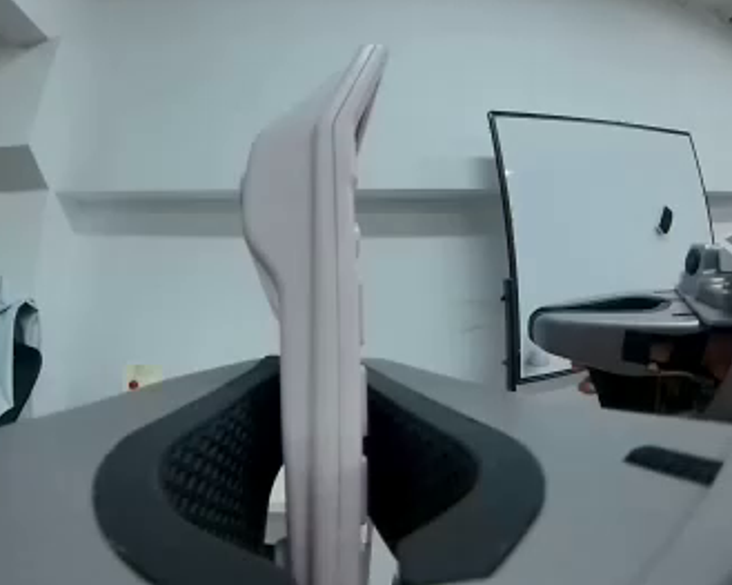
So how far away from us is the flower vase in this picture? can't see any flower vase
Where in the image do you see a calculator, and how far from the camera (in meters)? 321,350, 0.081 m
